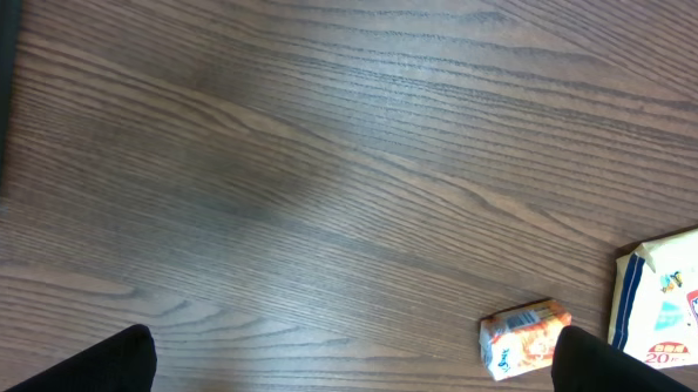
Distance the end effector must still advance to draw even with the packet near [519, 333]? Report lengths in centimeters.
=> 17.4 centimeters
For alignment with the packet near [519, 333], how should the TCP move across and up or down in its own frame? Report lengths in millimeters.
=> Right by 147 millimeters and down by 163 millimeters
